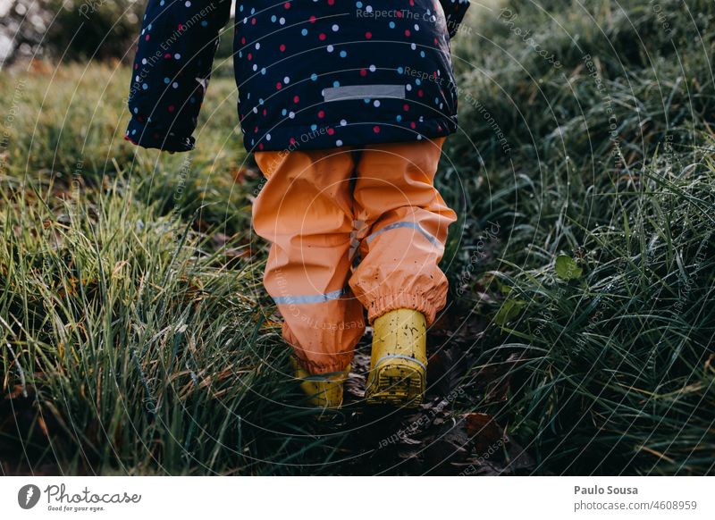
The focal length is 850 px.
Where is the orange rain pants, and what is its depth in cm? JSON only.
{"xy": [326, 238], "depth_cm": 117.5}
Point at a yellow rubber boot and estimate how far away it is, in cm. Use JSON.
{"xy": [398, 359], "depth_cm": 109.6}
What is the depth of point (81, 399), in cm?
100.4
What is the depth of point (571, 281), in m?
1.251
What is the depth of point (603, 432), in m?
1.090
